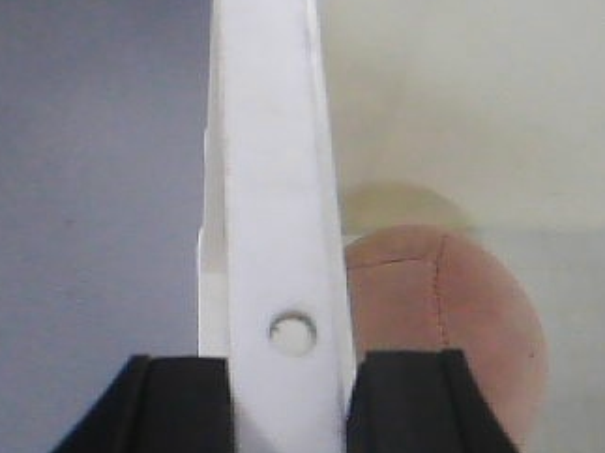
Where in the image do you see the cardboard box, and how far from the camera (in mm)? I can't find the cardboard box in this picture.
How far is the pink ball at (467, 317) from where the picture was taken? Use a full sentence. Measured from the camera, the pink ball at (467, 317) is 304 mm away.
